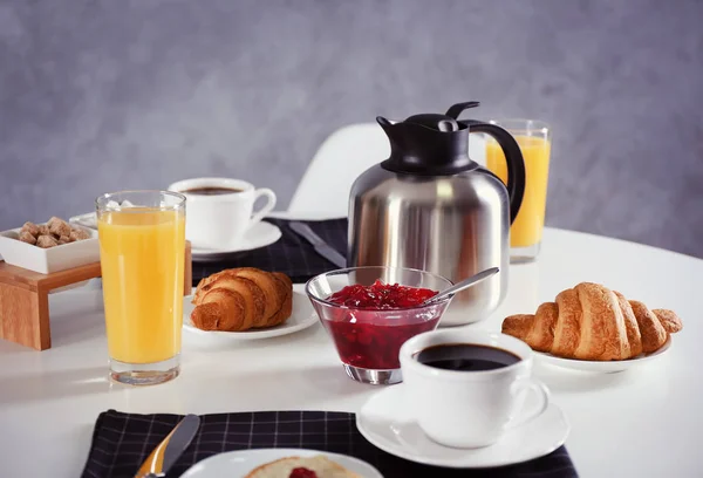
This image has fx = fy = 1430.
<question>Quick question, how long is the glass of orange juice at column 143, row 282?</question>
<answer>16 cm.</answer>
<question>Order the black plaid napkin at column 285, row 252 and the glass of orange juice at column 143, row 282 by distance to the camera: which is closest?</question>
<answer>The glass of orange juice.</answer>
<question>How long is the croissant at column 594, row 325, as best you can tell?</question>
<answer>15 cm.</answer>
<question>How much jaw opening does the glass of orange juice at column 143, row 282 require?</question>
<answer>6 cm.</answer>
